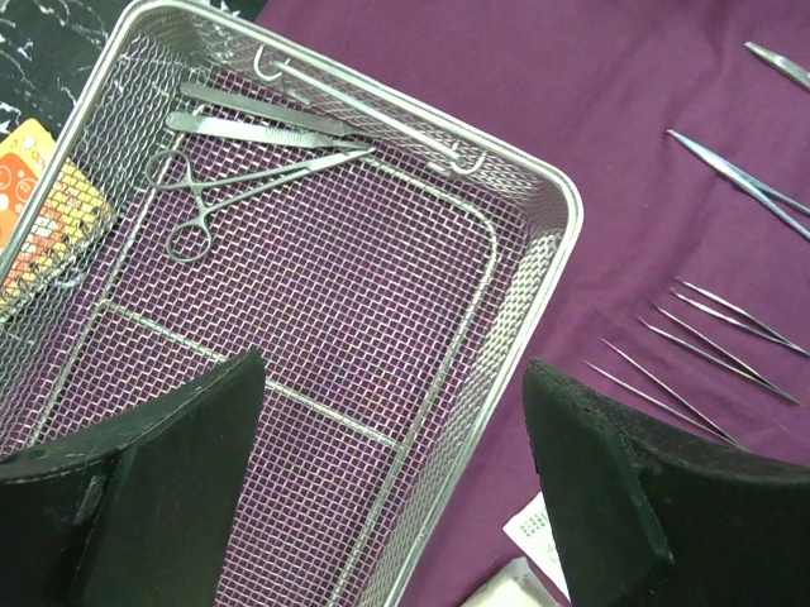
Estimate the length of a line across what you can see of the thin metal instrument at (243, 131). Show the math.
Real span ≈ 12.3 cm
Opposite edges: (166, 119), (363, 150)
Apparent span = √((363 − 166)² + (150 − 119)²) = 199 px
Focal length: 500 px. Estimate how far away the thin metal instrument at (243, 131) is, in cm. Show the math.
Depth = focal length × real span ÷ apparent span = 500 × 12.3 ÷ 199 = 30.9 cm
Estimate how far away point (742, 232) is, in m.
0.307
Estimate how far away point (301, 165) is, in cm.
30.0
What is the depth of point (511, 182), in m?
0.272
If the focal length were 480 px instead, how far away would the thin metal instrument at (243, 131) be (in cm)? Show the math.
Depth = focal length × real span ÷ apparent span = 480 × 12.3 ÷ 199 = 29.7 cm
